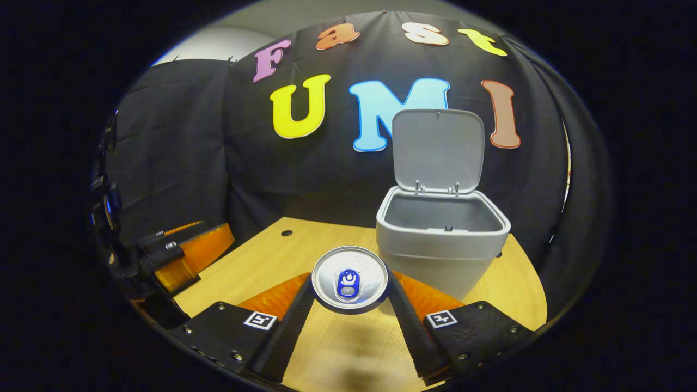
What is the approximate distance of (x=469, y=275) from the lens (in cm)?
20.6

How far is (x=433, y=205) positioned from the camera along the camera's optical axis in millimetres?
372

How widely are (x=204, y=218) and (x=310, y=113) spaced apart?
2.967 feet

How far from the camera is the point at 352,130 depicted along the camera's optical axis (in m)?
0.56

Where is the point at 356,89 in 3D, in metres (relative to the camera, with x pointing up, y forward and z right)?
(0.443, 0.483, 0.018)

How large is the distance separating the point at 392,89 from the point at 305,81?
0.36 m

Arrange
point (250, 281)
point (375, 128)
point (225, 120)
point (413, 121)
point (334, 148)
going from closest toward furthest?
point (413, 121) → point (250, 281) → point (375, 128) → point (334, 148) → point (225, 120)

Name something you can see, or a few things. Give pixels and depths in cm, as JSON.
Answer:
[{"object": "wooden table", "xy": [272, 261], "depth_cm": 49.8}, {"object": "blue pop can", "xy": [349, 265], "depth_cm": 12.9}, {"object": "grey desktop bin", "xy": [442, 247], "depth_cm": 19.8}]

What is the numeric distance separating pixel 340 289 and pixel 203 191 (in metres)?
1.05

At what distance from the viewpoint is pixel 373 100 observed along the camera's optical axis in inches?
18.95

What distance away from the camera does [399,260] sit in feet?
0.78

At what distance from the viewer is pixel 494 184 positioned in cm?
47.9

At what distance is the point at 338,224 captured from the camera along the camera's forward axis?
75.2cm

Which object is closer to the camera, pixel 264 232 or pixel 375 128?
pixel 375 128

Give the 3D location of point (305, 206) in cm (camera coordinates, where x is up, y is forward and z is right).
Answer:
(-2.4, 76.8, -20.9)

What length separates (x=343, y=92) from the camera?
0.51 meters

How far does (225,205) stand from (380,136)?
88.4cm

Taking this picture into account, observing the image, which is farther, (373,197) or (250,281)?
(373,197)
